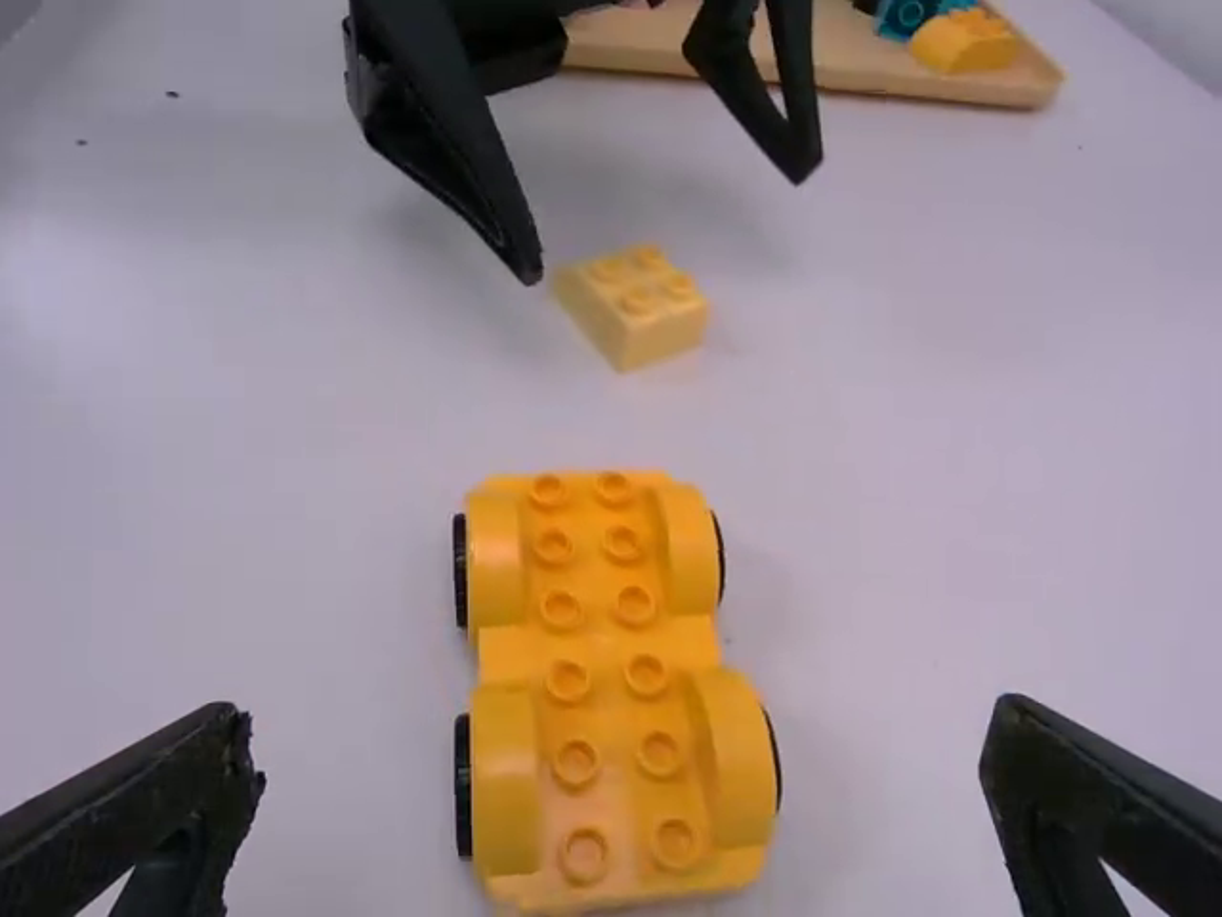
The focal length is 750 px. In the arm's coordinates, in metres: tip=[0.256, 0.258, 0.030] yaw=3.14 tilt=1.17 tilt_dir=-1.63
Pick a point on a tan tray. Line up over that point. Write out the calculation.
Tan tray: at (608, 39)
Spot straight below the gripper: (583, 842)
Gap right in the picture ≈ 0.004 m
Gap up in the picture ≈ 0.384 m
Picture right, in the arm's axes = (cos(yaw), sin(yaw)) = (cos(3.14), sin(3.14)) = (-1.000, 0.002)
Picture up, in the arm's axes = (-sin(yaw), cos(yaw)) = (-0.002, -1.000)
Move = gap right × picture right + gap up × picture up = 0.004 × (-1.000, 0.002) + 0.384 × (-0.002, -1.000) = (-0.005, -0.384) m
Target = tip + move = (0.256, 0.258) + (-0.005, -0.384) = (0.251, -0.126) m
Length of the move = √((-0.005)² + (-0.384)²) = 0.384 m
Lined up before the move (within 0.02 m)? 0.384 ≥ 0.02, so no
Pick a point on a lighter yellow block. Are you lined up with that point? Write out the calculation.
Lighter yellow block: at (634, 304)
Spot straight below the gripper: (583, 842)
Gap right in the picture ≈ 0.012 m
Gap up in the picture ≈ 0.151 m
Picture right, in the arm's axes = (cos(yaw), sin(yaw)) = (cos(3.14), sin(3.14)) = (-1.000, 0.002)
Picture up, in the arm's axes = (-sin(yaw), cos(yaw)) = (-0.002, -1.000)
Move = gap right × picture right + gap up × picture up = 0.012 × (-1.000, 0.002) + 0.151 × (-0.002, -1.000) = (-0.012, -0.151) m
Target = tip + move = (0.256, 0.258) + (-0.012, -0.151) = (0.244, 0.107) m
Length of the move = √((-0.012)² + (-0.151)²) = 0.151 m
Lined up (within 0.02 m)? 0.151 ≥ 0.02, so no
